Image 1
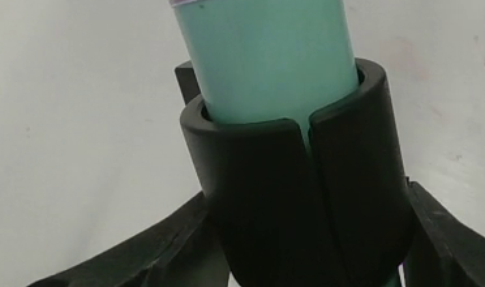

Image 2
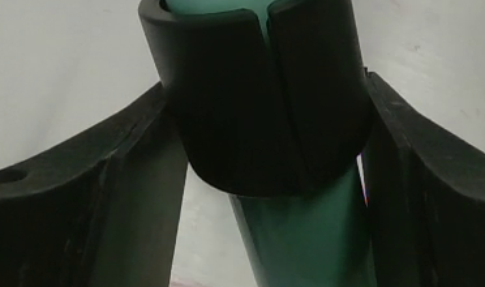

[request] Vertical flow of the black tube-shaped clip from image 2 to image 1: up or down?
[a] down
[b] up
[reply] a
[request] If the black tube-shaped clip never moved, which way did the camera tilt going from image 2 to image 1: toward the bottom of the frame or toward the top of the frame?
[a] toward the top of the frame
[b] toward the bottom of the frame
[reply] a
